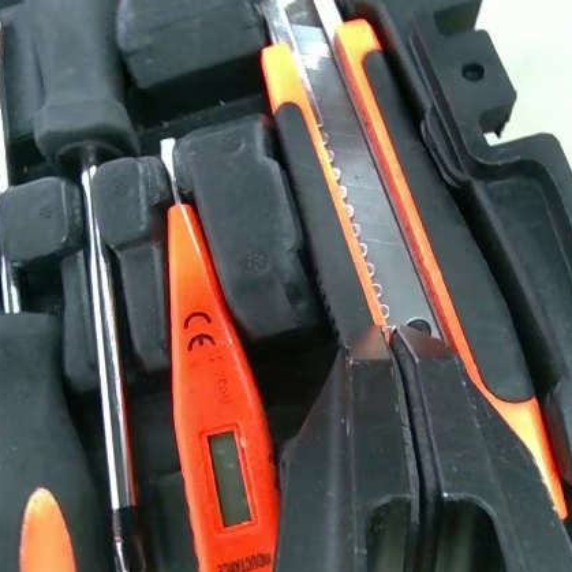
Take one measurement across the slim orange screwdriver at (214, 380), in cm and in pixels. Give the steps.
Actual size ≈ 1.6 cm
Edge pixels: (172, 387), (252, 374)
Size in pixels = √((252 − 172)² + (387 − 374)²) = 81 px
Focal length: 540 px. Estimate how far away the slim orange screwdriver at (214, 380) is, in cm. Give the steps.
Depth = focal length × actual size ÷ size in pixels = 540 × 1.6 ÷ 81 = 10.7 cm
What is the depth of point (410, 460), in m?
0.064
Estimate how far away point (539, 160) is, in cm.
10.5
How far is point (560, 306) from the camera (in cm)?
10.4
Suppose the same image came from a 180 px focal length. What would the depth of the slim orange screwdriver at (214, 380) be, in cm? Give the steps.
Depth = focal length × actual size ÷ size in pixels = 180 × 1.6 ÷ 81 = 3.6 cm
